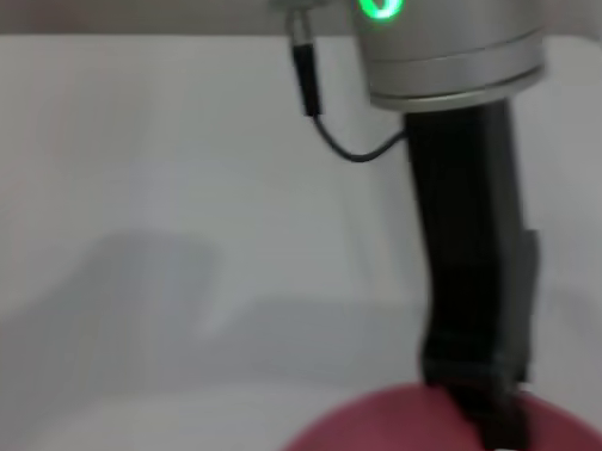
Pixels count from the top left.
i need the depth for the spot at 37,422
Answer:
355 millimeters
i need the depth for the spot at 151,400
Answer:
364 millimeters
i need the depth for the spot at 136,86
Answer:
578 millimeters
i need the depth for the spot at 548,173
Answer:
516 millimeters
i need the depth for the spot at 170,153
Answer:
516 millimeters
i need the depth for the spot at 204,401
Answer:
364 millimeters
